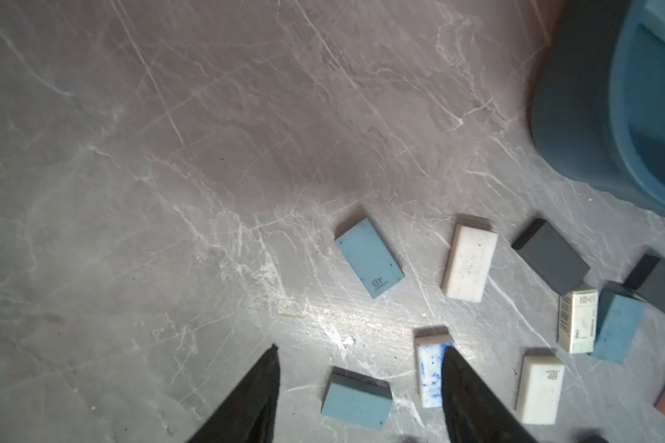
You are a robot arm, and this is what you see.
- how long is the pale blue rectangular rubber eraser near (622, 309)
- 46 millimetres
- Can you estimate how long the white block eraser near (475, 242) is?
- 44 millimetres
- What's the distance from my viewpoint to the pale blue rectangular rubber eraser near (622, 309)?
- 172 millimetres
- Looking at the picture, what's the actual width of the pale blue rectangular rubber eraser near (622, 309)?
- 27 millimetres
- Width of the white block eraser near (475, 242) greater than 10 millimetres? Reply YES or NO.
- YES
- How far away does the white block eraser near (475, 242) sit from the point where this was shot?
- 161 millimetres
